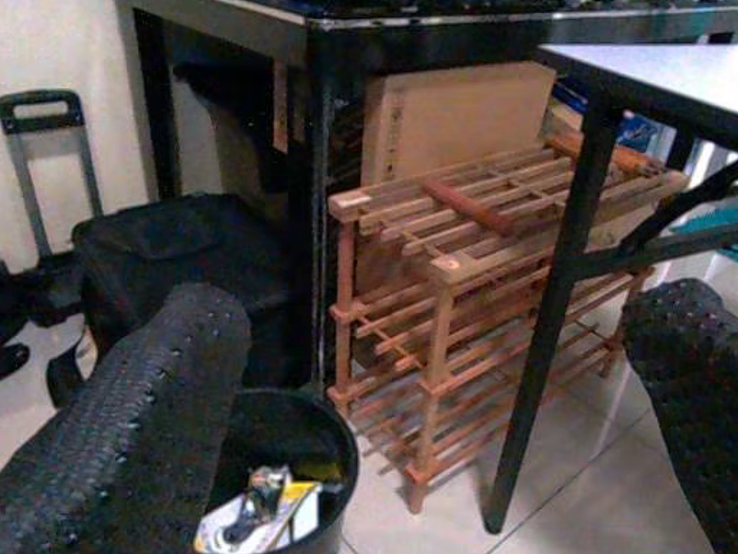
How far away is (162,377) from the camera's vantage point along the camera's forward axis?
74mm

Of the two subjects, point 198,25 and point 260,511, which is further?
point 198,25

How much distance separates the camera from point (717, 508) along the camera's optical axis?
0.254ft

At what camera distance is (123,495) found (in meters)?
0.064

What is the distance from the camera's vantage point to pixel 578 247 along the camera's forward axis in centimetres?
64.5

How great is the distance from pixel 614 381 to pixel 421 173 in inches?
25.09

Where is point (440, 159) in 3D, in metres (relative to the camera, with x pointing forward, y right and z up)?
(1.005, 0.125, 0.204)

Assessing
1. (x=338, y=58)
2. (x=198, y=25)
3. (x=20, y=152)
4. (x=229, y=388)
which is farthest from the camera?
(x=20, y=152)

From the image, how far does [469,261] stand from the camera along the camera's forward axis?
27.83 inches

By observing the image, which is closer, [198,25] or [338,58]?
[338,58]

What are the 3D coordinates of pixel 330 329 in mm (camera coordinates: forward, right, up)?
(995, -62, -87)

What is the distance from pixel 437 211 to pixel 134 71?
866 millimetres

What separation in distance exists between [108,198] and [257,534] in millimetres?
952

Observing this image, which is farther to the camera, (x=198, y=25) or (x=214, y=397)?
(x=198, y=25)

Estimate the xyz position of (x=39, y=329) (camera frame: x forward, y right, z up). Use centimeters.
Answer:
(127.3, -68.6, -10.9)

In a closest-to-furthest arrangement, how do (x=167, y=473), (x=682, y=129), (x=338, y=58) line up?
1. (x=167, y=473)
2. (x=682, y=129)
3. (x=338, y=58)

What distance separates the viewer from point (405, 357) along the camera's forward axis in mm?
845

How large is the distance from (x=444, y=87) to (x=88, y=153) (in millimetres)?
822

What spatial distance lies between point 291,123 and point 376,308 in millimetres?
310

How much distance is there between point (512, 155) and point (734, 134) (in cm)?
60.9

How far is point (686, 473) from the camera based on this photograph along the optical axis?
85 mm

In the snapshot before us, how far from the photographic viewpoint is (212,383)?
0.087 m

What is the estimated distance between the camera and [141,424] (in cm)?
6.9
